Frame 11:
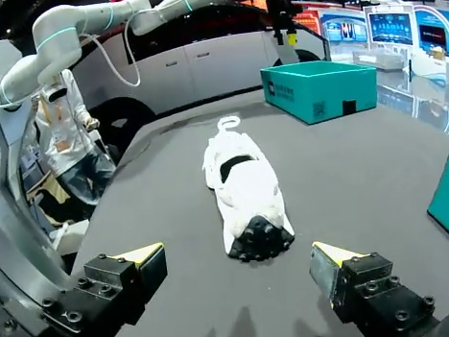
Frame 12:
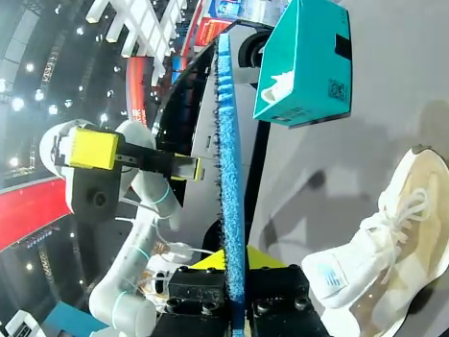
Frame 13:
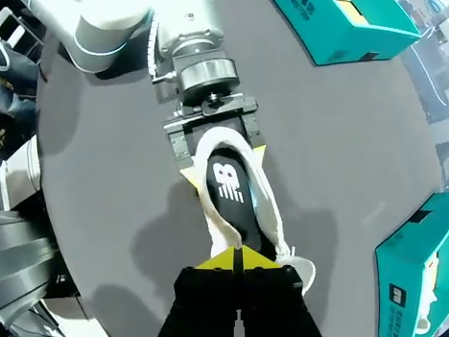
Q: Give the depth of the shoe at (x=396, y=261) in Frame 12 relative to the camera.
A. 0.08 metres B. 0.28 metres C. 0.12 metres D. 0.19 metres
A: C. 0.12 metres
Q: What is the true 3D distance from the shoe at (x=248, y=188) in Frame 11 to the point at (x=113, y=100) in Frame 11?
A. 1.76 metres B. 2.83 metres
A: B. 2.83 metres
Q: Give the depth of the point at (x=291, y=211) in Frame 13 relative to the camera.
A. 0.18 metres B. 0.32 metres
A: B. 0.32 metres
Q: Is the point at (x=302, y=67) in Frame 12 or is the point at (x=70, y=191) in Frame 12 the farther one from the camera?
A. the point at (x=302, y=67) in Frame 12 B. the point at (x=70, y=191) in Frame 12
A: A. the point at (x=302, y=67) in Frame 12
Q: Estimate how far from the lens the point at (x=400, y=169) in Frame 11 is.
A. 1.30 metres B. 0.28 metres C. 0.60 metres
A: B. 0.28 metres
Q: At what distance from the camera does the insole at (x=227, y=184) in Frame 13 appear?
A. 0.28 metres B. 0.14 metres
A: A. 0.28 metres
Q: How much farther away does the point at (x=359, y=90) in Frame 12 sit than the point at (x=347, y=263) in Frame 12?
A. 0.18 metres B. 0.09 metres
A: A. 0.18 metres
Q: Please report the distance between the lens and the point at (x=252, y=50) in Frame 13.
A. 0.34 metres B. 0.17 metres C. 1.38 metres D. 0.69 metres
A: A. 0.34 metres
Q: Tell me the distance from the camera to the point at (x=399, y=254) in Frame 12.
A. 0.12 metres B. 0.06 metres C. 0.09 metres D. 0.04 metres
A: A. 0.12 metres
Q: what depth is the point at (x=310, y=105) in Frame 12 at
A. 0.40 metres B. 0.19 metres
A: A. 0.40 metres
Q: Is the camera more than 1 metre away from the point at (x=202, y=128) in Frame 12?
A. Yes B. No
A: A. Yes
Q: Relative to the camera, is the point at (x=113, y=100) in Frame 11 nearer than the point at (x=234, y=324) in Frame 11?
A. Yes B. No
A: B. No
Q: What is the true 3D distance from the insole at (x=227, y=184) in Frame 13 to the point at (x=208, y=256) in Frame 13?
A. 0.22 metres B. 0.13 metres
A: B. 0.13 metres
